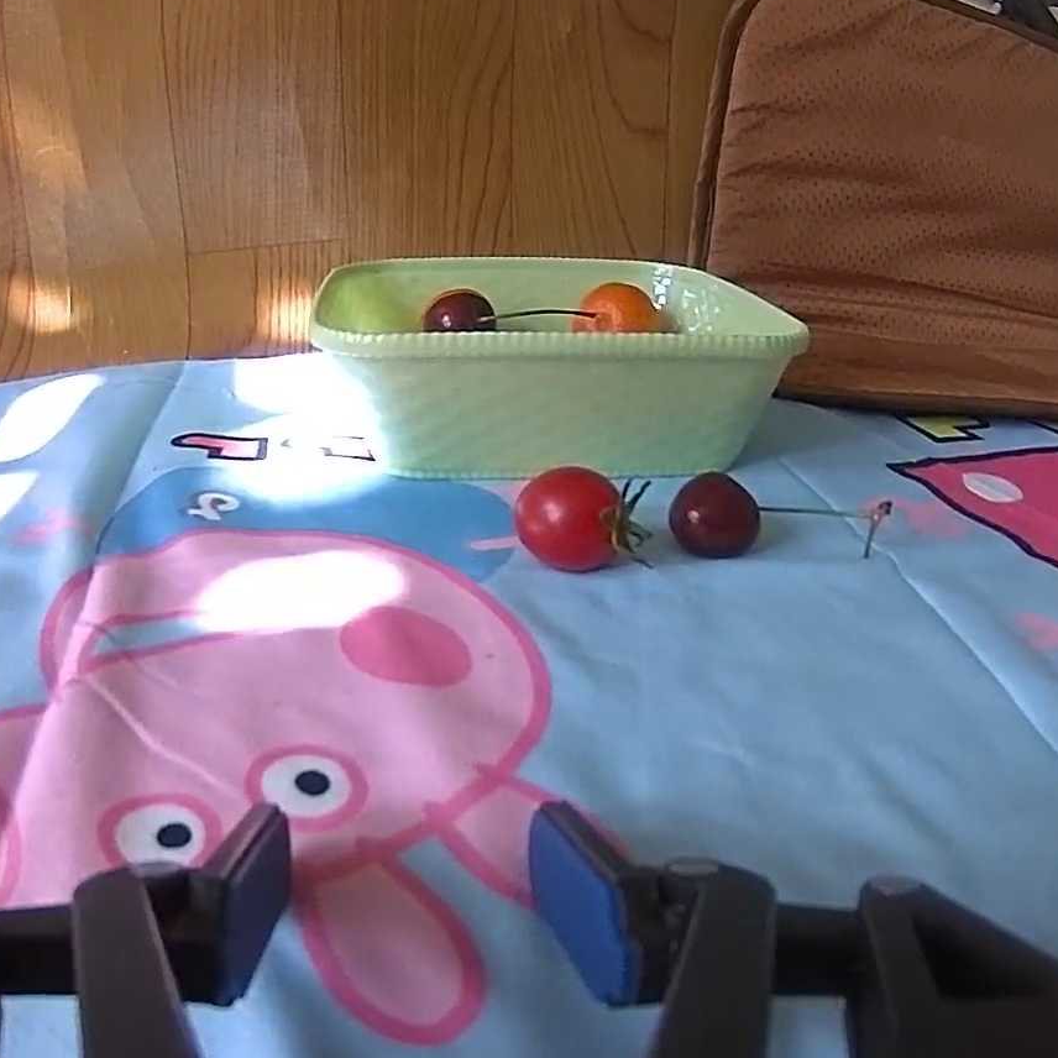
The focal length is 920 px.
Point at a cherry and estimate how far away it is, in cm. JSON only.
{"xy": [713, 513], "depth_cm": 25.4}
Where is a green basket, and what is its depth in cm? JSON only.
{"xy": [535, 396], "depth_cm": 28.7}
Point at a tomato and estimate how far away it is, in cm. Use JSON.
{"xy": [576, 524], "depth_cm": 24.3}
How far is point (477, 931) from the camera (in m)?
0.154
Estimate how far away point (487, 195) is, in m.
0.468
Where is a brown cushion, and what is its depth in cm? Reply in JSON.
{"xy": [927, 178], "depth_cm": 44.8}
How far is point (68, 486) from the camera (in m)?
0.309
